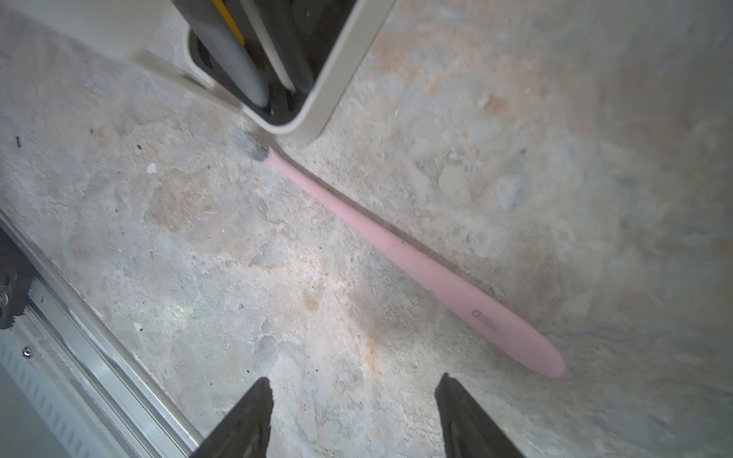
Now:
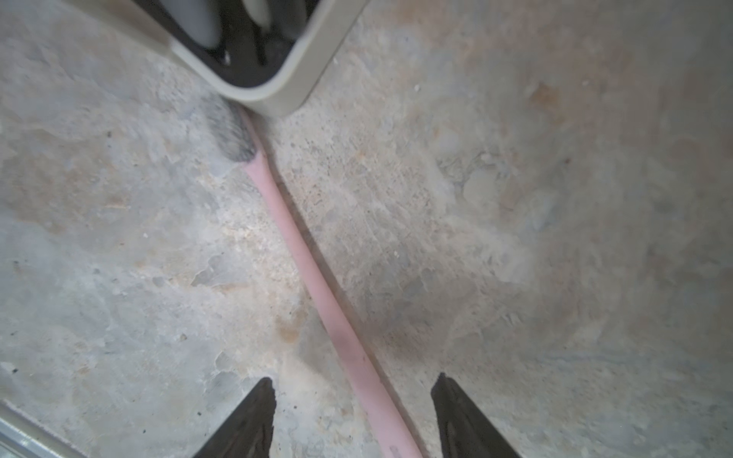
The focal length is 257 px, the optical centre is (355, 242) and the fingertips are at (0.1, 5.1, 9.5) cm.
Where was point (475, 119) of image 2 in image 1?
[441, 129]
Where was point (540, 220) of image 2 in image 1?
[507, 201]
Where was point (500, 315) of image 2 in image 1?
[483, 288]
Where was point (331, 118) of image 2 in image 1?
[339, 141]
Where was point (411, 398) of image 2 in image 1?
[411, 368]
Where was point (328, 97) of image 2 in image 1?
[337, 127]
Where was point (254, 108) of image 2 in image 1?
[289, 139]
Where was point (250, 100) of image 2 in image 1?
[284, 132]
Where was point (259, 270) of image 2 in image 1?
[292, 253]
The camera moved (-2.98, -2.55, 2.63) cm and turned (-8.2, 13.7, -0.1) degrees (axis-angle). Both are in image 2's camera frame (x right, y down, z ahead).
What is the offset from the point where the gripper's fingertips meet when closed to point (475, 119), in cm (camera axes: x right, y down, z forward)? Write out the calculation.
Match in image 1: (441, 129)
Lens distortion: small
Without the rotation = (441, 129) rotated by (8.2, -13.7, 0.1) degrees = (381, 89)
Disparity in x = 381 - 475 = -94 px
Pixels from centre = 381 - 355 = 26 px
Depth = (focal length * move right - pixels from centre * move ahead) / disparity = (257 * (-2.98) - 26 * 2.63) / (-94) = (-765.86 - 68.38) / (-94) = -834.24 / (-94) = 8.9 cm
Right of the camera: about 4.2 cm
Down from the camera: about -4.0 cm
From the fingertips = (right, down, depth) - fingertips = (4.2, -4.0, 8.9) - (0.1, 5.1, 9.5) = (4.1, -9.1, -0.6) cm
If I closed now, would that point be between the fingertips? no
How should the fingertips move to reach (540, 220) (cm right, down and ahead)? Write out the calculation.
Match in image 1: (507, 201)
Lens distortion: small
Without the rotation = (507, 201) rotated by (8.2, -13.7, 0.1) degrees = (436, 169)
Disparity in x = 436 - 540 = -104 px
Pixels from centre = 436 - 355 = 81 px
Depth = (focal length * move right - pixels from centre * move ahead) / disparity = (257 * (-2.98) - 81 * 2.63) / (-104) = (-765.86 - 213.03) / (-104) = -978.89 / (-104) = 9.4 cm
Right of the camera = (x - centre x) * depth / focal length = (540 - 355) * 9.4 / 257 = 6.8 cm
Down from the camera = (y - centre y) * depth / focal length = (220 - 242) * 9.4 / 257 = -0.8 cm
From the fingertips = (right, down, depth) - fingertips = (6.8, -0.8, 9.4) - (0.1, 5.1, 9.5) = (6.7, -5.9, -0.1) cm
If I closed now, would that point be between the fingertips? no
